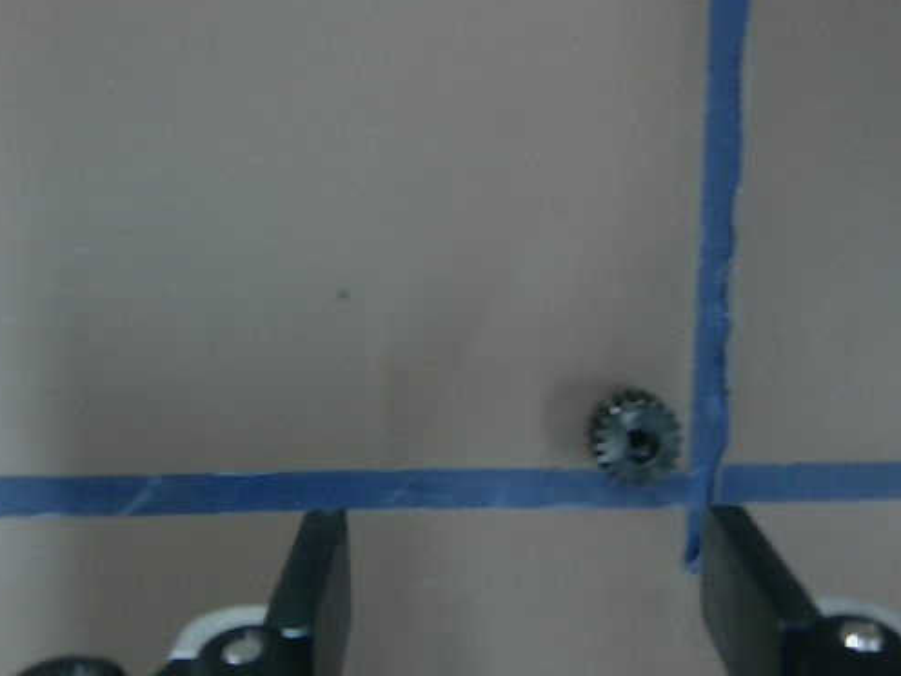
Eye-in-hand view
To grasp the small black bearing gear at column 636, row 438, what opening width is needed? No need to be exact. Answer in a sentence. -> The width across the small black bearing gear at column 636, row 438 works out to 2cm.
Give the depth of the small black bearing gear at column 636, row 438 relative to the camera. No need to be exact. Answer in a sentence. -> The range from the camera to the small black bearing gear at column 636, row 438 is 22cm.
